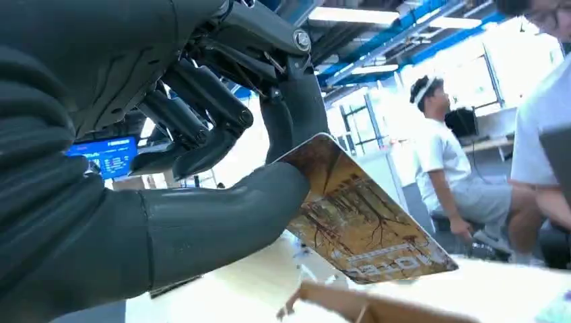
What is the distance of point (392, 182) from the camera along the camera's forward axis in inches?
23.46

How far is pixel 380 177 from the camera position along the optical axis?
0.586m

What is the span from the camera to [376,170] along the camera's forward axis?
0.586m
